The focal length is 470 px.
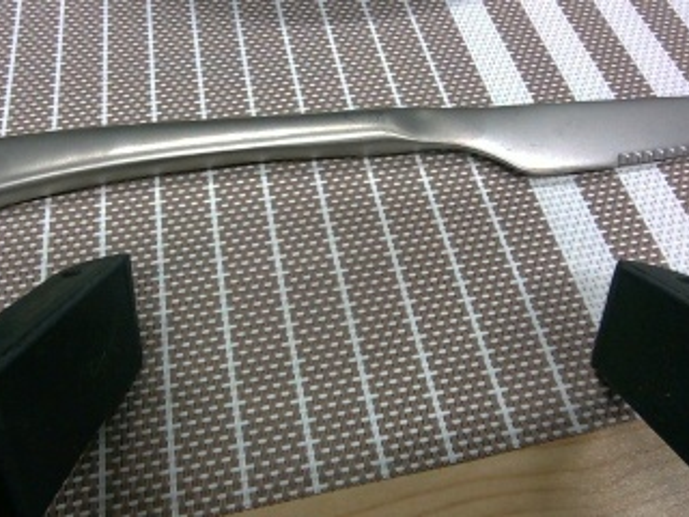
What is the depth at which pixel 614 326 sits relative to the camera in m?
0.082

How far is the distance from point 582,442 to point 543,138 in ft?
0.230

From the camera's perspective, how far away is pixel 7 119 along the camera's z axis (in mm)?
120

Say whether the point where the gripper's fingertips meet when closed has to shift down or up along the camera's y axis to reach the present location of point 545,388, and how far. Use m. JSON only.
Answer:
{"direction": "down", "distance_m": 0.019}

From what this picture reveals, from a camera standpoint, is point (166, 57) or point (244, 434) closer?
point (244, 434)

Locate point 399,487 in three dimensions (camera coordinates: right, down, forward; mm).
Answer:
(10, 43, 87)

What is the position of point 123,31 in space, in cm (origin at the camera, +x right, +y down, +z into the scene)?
(-6.6, -6.7, 13.5)

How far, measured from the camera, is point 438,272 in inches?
4.17

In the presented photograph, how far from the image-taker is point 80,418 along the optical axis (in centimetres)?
6.7

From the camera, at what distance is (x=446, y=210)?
0.370 feet

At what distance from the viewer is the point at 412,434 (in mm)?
91

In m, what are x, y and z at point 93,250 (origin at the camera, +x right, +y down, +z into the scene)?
(-0.058, -0.002, 0.105)

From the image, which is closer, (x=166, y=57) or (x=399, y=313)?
(x=399, y=313)

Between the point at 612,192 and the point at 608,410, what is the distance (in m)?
0.053

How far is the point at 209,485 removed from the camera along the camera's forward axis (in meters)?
0.086

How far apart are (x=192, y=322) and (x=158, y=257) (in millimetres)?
18

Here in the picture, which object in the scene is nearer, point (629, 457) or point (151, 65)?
point (629, 457)

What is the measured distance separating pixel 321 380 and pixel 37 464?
51mm

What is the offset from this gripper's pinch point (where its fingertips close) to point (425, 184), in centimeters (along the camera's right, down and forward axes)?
(1.5, -2.6, 0.2)

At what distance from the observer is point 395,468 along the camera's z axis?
88mm

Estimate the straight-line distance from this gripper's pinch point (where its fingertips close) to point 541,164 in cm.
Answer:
5.3

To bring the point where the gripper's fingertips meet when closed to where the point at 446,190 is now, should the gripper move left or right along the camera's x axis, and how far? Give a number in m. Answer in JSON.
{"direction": "right", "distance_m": 0.020}

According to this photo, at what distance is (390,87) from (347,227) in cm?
4.6

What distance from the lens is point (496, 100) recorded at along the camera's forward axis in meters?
0.128

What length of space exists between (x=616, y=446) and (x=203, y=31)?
147 mm
